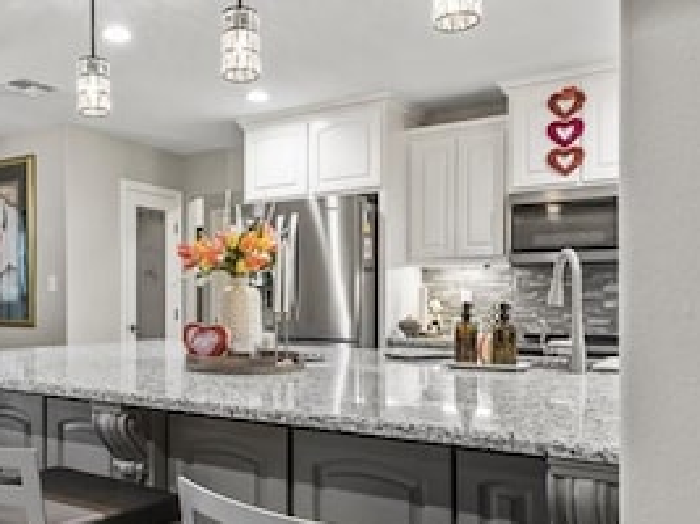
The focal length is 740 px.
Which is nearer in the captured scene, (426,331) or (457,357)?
(457,357)

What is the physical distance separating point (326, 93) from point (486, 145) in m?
1.02

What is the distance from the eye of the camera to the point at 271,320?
228 centimetres

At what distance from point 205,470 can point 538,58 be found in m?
3.13

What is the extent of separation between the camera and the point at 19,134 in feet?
17.7

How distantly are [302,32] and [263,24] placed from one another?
21 cm

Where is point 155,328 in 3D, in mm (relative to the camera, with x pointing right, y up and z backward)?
(-1668, -568, -6095)

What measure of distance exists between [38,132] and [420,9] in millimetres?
3252

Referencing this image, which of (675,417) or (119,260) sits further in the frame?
(119,260)

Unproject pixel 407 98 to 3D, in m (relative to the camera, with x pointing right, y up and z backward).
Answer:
(0.32, 1.03, -4.88)

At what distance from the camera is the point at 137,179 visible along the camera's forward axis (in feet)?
19.5

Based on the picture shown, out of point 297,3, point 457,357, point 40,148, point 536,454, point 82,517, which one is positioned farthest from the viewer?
point 40,148

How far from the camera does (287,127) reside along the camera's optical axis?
16.8ft

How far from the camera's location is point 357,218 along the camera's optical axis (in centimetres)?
475

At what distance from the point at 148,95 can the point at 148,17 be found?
131cm

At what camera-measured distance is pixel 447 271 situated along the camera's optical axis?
17.0 feet

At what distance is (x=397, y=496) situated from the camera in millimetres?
1533

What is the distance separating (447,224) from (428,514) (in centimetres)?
342

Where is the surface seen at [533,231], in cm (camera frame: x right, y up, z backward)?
(100, 16, -446)

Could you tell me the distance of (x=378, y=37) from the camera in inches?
148

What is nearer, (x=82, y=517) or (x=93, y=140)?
(x=82, y=517)

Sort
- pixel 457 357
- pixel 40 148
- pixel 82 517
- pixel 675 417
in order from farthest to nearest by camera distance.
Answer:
pixel 40 148, pixel 457 357, pixel 82 517, pixel 675 417

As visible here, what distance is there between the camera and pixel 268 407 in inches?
58.4
